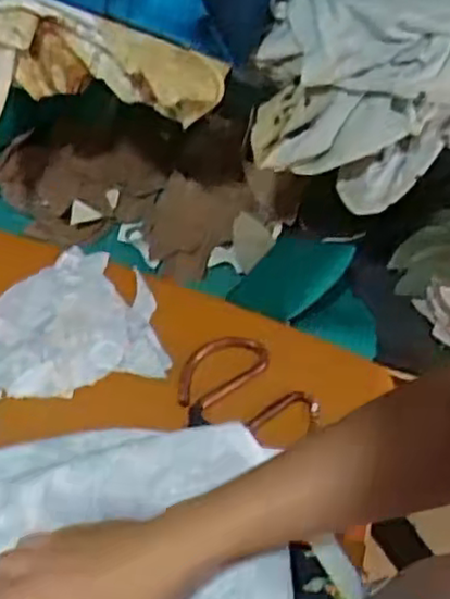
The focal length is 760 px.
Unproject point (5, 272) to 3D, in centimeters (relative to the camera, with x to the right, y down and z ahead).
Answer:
(-24.3, -2.7, 83.7)

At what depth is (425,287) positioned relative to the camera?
2.630 feet

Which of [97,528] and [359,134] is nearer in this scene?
[97,528]

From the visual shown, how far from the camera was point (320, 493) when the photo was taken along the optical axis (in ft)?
1.37

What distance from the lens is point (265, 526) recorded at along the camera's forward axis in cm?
41.9

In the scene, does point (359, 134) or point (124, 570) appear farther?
point (359, 134)

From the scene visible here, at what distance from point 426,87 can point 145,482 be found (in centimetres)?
33.9

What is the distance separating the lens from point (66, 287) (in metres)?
0.67

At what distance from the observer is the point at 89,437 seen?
571 millimetres

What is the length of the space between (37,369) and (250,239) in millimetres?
310

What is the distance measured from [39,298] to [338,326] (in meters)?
0.30

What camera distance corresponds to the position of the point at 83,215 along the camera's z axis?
2.700 feet

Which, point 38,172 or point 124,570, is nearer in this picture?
point 124,570

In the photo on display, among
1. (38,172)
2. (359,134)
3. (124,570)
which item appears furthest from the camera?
(38,172)

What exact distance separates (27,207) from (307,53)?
37.6cm

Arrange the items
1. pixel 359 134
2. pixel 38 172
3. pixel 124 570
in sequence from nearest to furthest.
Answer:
1. pixel 124 570
2. pixel 359 134
3. pixel 38 172

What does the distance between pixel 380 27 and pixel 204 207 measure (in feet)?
1.12

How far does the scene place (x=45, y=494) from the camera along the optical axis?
0.53 m

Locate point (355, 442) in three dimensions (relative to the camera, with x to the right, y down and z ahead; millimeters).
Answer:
(72, 80, 417)

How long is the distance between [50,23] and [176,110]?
0.12 metres

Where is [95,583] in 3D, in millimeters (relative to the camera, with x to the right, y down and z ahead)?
(-74, 162, 413)

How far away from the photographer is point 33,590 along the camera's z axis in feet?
1.38

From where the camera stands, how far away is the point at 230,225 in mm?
861
